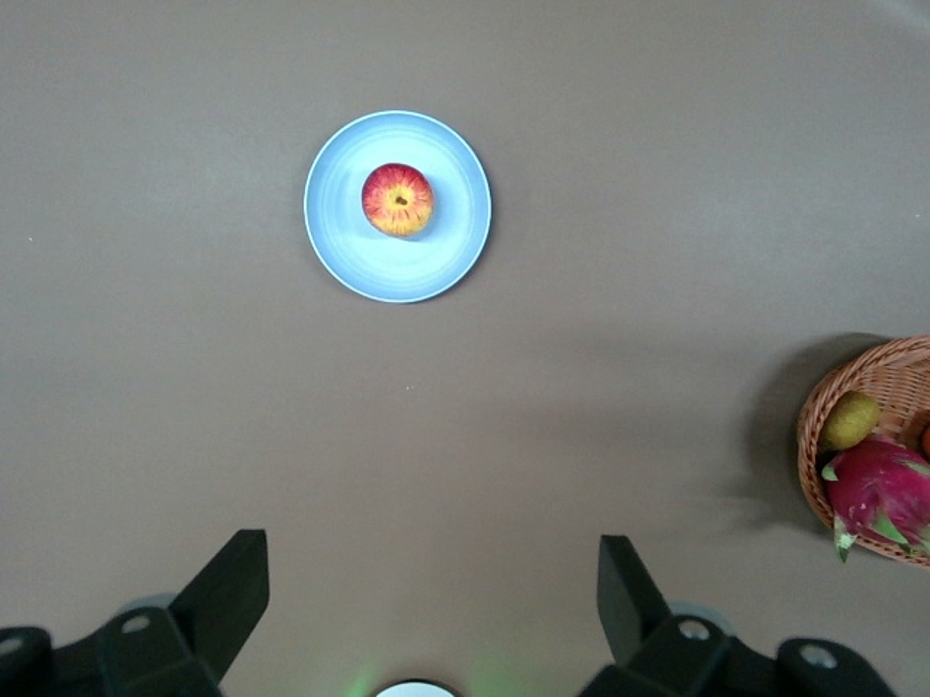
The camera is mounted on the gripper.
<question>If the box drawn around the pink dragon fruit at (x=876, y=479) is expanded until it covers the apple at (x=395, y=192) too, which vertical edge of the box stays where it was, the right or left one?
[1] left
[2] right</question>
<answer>[2]</answer>
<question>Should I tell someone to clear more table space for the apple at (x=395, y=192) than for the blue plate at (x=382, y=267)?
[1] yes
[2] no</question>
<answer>[2]</answer>
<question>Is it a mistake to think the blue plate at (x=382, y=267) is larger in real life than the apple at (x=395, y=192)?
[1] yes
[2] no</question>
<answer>[2]</answer>
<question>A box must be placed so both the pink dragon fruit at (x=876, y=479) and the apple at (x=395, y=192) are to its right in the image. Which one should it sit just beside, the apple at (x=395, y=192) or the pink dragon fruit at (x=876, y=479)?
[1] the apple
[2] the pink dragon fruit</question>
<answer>[1]</answer>
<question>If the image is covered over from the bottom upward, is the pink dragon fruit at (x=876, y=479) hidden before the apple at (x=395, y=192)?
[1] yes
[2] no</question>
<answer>[1]</answer>
